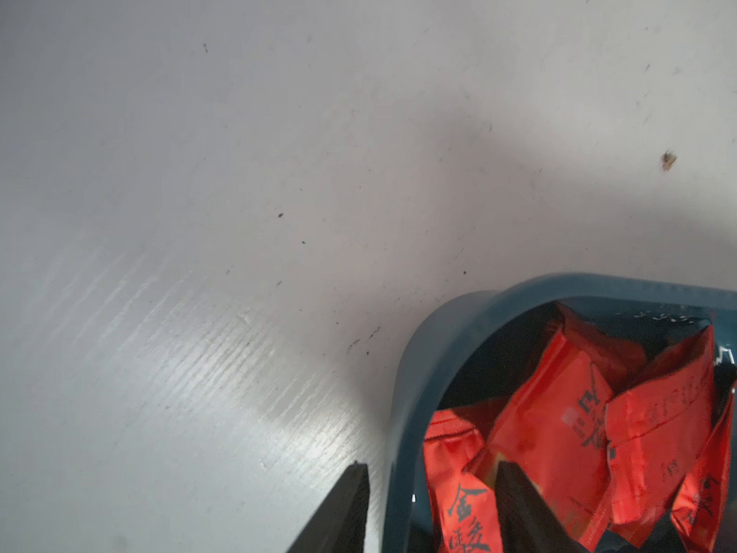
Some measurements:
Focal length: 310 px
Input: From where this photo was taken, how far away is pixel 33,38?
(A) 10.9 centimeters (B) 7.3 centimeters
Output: A
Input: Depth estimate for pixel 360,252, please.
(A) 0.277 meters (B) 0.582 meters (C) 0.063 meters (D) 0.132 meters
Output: D
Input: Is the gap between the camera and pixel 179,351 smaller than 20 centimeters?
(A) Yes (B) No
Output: A
